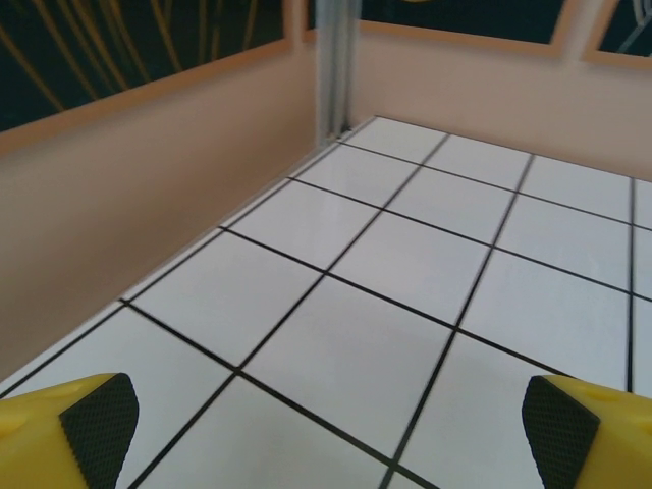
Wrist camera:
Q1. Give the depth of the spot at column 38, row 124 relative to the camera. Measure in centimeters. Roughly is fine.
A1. 25

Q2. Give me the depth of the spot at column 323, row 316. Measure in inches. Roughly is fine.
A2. 11

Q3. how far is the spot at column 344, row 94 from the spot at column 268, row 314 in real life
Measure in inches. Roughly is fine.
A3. 14

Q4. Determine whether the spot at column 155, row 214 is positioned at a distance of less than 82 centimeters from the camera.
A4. yep

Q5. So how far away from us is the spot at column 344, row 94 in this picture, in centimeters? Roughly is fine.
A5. 53

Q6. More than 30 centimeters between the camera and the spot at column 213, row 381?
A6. nope

